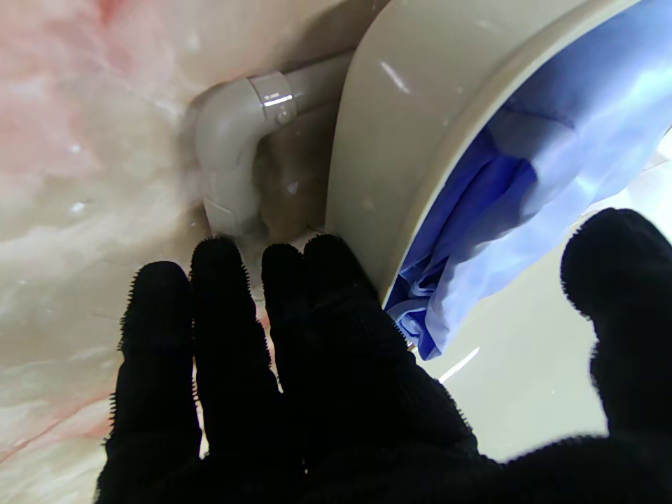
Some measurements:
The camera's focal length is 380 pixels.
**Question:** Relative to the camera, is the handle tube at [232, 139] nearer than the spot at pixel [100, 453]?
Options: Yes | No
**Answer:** Yes

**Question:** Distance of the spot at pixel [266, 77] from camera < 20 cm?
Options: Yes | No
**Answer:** Yes

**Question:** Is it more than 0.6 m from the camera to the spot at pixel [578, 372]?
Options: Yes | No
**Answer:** No

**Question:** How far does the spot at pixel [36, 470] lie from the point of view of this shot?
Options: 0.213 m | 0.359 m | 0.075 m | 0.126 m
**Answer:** 0.213 m

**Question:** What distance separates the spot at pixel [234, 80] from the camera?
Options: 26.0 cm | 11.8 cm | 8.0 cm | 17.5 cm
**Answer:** 11.8 cm

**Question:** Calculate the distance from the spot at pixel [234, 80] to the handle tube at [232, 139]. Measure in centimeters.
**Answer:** 1.9 cm

